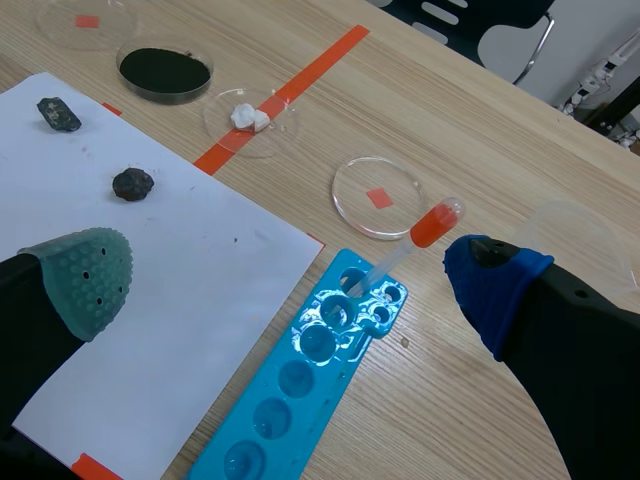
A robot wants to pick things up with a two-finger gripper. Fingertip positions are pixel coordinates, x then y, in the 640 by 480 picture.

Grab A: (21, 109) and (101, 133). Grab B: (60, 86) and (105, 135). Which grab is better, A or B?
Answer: A

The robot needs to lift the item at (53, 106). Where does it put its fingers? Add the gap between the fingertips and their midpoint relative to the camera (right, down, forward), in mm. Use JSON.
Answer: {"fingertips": [[35, 132], [83, 109]], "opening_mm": 42, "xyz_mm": [-219, -97, 318]}

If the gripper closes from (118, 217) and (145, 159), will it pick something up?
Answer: Yes

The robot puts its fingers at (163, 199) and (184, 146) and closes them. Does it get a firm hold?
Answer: No

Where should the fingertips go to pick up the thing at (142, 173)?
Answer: [[128, 210], [138, 166]]

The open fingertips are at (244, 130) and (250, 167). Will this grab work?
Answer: No

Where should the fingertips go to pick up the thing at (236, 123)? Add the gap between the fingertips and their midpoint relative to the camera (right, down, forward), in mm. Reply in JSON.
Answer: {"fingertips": [[237, 142], [246, 101]], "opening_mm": 55, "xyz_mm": [-79, -110, 368]}

